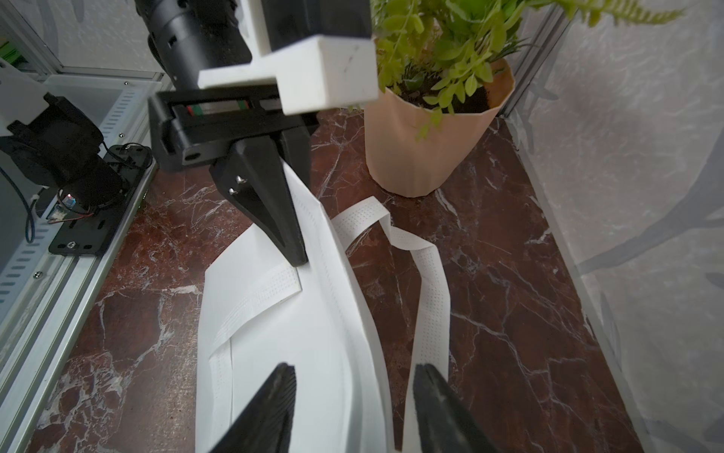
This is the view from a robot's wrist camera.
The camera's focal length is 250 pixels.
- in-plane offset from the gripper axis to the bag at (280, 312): Left: 2 inches / down: 2 inches
